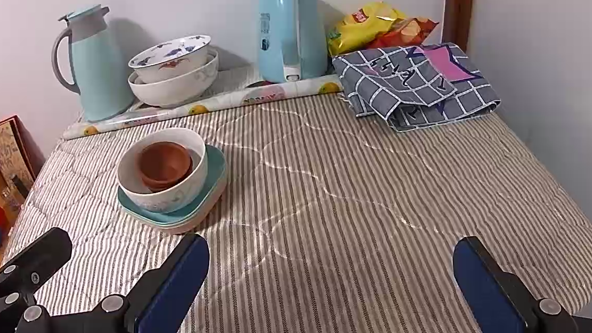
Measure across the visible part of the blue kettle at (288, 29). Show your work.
True size: about 12.1 cm
Edges: (259, 32), (323, 26)
Size in pixels = sqrt((323 - 259)^2 + (32 - 26)^2) = 64 px
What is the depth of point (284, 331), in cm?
26.4
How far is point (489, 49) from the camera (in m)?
0.669
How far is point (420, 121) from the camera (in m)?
0.505
